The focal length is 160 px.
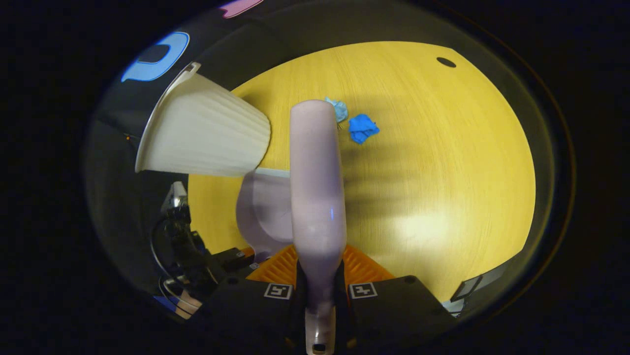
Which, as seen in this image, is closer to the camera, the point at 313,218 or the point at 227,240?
the point at 313,218

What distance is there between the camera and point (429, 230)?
18.2 centimetres

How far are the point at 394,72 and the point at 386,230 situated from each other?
1.092 feet

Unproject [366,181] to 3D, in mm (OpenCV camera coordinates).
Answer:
(76, 0, 228)

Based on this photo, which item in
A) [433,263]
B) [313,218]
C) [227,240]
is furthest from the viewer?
[227,240]

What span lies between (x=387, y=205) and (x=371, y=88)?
0.233m

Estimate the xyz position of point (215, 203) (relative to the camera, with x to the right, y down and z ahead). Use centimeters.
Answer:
(-29.8, 7.6, 39.6)

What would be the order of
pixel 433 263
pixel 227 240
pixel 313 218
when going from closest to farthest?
pixel 313 218, pixel 433 263, pixel 227 240

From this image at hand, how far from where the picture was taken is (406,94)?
0.665 ft

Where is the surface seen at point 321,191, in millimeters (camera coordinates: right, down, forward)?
(3, 7, 100)

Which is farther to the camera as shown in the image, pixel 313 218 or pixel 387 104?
pixel 387 104

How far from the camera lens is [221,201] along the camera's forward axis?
1.259ft

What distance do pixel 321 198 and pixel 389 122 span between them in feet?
0.660

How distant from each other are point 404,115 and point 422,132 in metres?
0.042

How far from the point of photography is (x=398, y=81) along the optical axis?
0.680ft

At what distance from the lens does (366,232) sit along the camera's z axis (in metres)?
0.221

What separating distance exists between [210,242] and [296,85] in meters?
0.580

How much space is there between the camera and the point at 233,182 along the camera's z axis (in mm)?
359

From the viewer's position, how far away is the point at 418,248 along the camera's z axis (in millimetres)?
186

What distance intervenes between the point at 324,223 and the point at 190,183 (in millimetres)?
641

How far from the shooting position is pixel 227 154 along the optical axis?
0.223 metres

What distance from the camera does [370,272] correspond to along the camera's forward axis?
8.5cm

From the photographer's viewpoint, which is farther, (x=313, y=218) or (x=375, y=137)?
(x=375, y=137)
